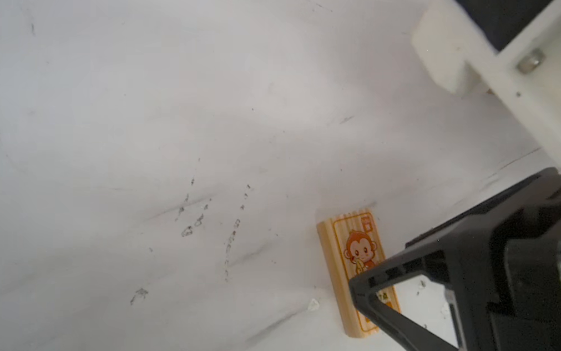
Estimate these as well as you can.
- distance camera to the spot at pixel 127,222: 171 mm
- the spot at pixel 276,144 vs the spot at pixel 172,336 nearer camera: the spot at pixel 172,336
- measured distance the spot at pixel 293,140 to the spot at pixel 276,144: 11 mm
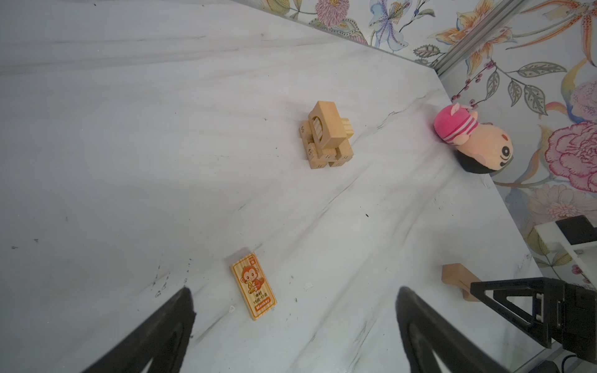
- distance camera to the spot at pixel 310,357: 238 mm
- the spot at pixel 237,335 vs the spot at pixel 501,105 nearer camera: the spot at pixel 237,335
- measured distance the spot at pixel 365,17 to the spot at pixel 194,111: 542 mm
